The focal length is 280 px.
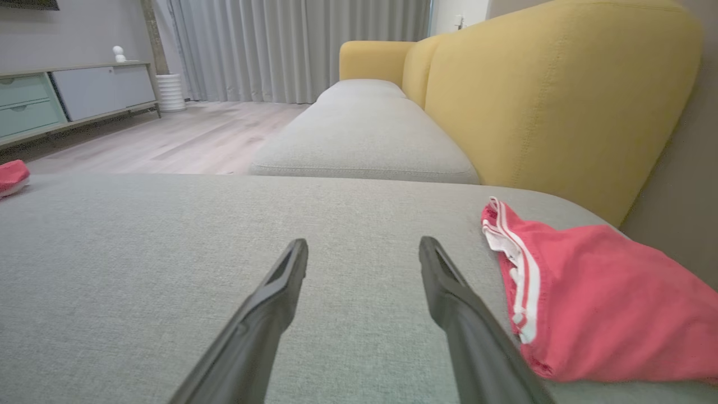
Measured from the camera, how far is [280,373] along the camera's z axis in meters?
0.173

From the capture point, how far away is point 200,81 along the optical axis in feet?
11.462

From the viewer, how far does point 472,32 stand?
2.960 ft

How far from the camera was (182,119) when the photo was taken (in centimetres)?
262.6

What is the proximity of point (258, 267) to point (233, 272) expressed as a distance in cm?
2.1

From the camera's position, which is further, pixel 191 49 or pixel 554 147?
pixel 191 49

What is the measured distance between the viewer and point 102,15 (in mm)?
2233

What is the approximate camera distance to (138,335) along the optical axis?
0.620 ft

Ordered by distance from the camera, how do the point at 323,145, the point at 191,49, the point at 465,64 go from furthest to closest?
the point at 191,49 > the point at 465,64 > the point at 323,145

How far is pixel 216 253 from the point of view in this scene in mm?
260

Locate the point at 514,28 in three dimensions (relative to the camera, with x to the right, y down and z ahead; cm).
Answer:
(34.5, -43.7, 60.0)

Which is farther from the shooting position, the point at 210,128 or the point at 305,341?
the point at 210,128

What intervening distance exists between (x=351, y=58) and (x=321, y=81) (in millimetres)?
962

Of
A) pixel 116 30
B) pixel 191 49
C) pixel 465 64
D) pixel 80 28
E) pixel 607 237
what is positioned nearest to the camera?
pixel 607 237

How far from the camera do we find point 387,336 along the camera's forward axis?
0.196 metres

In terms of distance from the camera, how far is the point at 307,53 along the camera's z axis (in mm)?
3284

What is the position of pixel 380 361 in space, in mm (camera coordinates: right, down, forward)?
(14, 90, 182)

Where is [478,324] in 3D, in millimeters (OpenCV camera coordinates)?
(30, 25, 68)

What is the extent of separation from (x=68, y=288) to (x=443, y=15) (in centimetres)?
316.4

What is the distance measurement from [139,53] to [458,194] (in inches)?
144.28

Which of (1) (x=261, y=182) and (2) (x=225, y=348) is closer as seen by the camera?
(2) (x=225, y=348)

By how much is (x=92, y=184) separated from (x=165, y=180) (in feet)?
0.360

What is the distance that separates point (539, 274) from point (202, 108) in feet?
12.387
